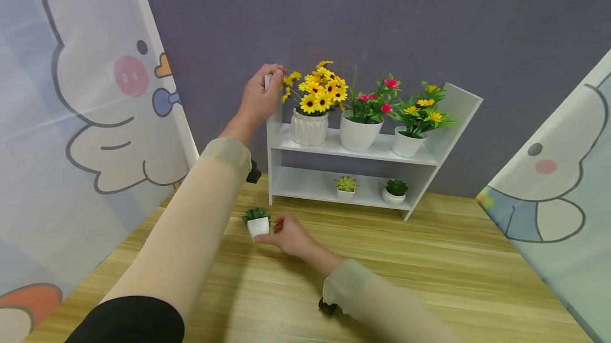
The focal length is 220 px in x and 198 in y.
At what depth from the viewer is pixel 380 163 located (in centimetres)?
70.7

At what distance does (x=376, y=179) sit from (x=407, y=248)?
25.0 cm

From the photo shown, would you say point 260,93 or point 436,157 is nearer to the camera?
point 260,93

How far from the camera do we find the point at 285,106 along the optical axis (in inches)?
24.27

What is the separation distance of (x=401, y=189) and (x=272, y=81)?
1.465 ft

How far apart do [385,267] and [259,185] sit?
44.6cm

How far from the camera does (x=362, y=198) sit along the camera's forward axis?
2.036 ft

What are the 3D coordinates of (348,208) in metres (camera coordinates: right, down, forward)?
(0.123, 0.124, 0.647)

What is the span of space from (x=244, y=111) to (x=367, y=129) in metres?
0.274

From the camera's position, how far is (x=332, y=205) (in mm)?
646

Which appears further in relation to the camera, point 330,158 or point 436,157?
point 330,158

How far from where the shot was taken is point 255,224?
0.525m

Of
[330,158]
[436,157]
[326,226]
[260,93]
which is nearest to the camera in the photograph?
[260,93]

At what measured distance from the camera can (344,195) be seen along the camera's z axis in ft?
1.949

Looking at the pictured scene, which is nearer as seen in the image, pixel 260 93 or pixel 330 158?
pixel 260 93

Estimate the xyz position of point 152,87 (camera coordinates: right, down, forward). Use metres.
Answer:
(-0.363, -0.217, 0.503)

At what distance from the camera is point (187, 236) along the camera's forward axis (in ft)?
0.836

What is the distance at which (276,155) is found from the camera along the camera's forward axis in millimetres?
715

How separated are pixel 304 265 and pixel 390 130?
15.87 inches

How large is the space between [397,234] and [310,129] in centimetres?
39.4

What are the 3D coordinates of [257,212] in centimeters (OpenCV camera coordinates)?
(-12.6, 11.4, 53.9)

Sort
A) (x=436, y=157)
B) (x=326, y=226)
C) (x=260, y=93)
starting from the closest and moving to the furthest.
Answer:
(x=260, y=93)
(x=436, y=157)
(x=326, y=226)

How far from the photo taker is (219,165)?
0.328m
